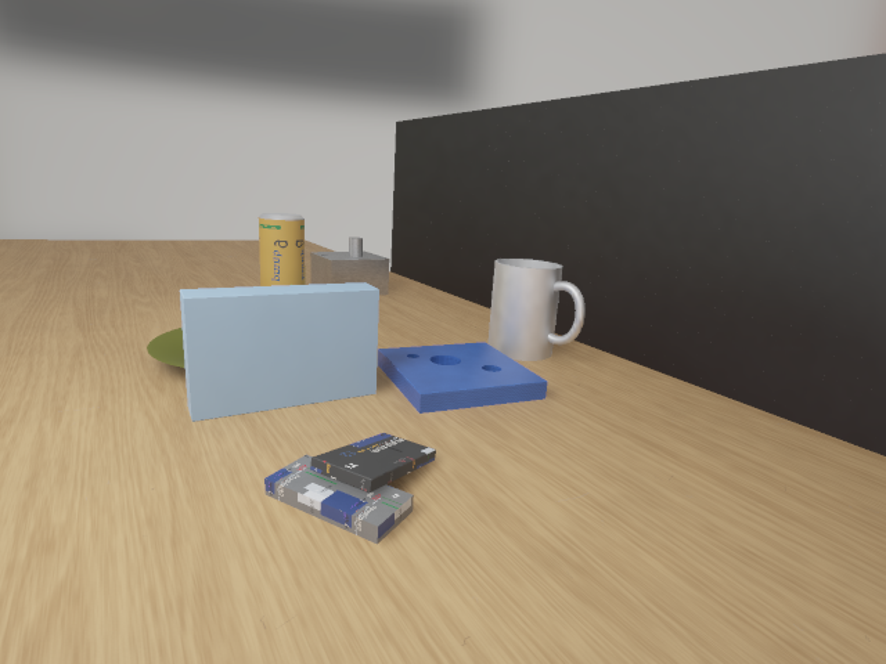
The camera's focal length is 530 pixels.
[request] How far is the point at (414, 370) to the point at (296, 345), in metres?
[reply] 0.112 metres
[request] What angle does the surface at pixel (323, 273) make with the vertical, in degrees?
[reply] 0 degrees
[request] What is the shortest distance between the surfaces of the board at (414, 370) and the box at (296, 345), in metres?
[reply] 0.023 metres
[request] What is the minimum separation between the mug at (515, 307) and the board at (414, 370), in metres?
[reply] 0.017 metres
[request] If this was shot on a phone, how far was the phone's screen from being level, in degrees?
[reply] 75 degrees
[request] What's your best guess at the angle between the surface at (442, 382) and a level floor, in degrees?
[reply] 0 degrees
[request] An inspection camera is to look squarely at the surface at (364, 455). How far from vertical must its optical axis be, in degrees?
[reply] 11 degrees
